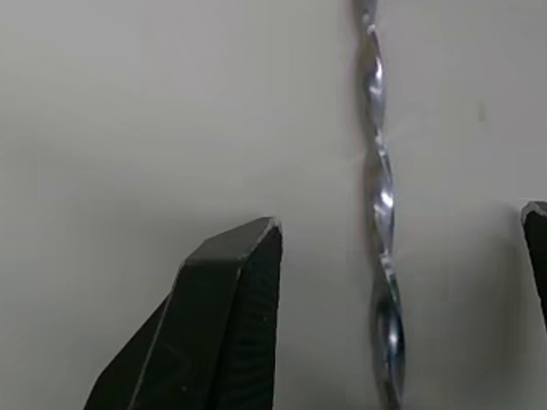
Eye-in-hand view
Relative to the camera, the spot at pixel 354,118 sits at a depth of 115 millimetres.
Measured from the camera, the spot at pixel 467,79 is 113 millimetres away.
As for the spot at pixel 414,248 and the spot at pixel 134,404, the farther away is the spot at pixel 414,248.
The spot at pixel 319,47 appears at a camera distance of 119 millimetres.
